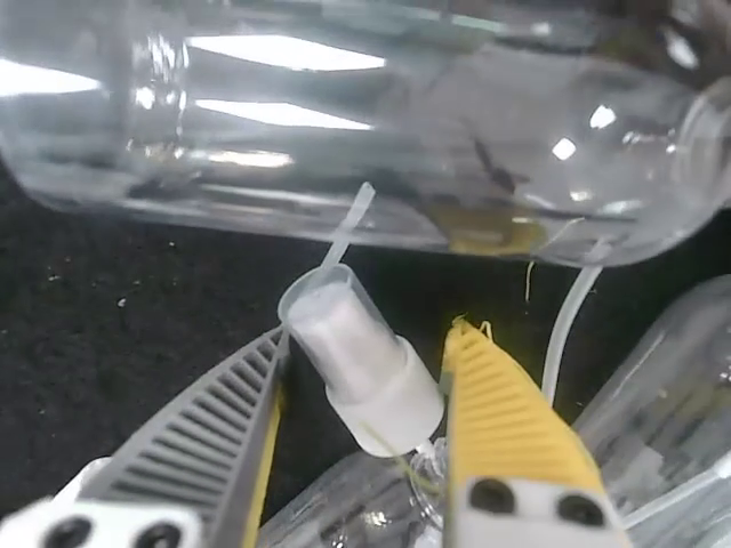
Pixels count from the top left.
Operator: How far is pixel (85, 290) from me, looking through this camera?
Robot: 123 mm
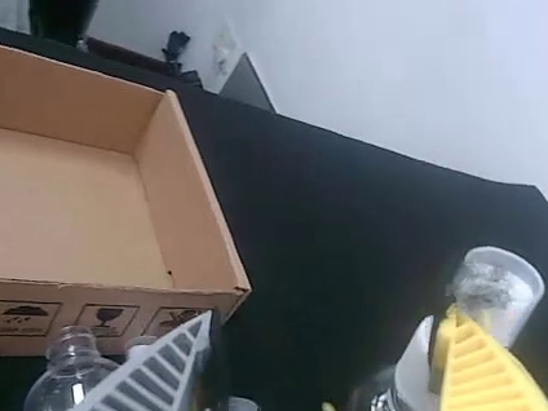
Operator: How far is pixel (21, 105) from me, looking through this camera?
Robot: 332 mm
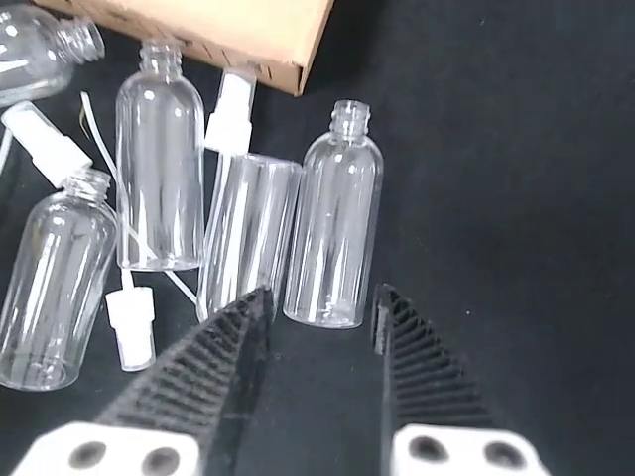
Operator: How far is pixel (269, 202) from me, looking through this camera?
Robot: 225 mm
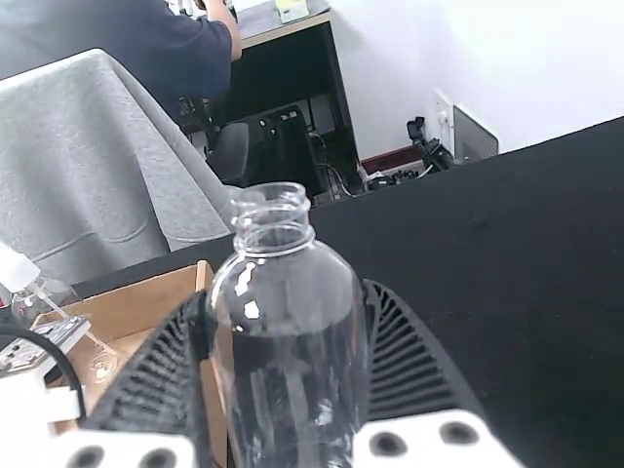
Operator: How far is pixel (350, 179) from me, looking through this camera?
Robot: 1575 mm
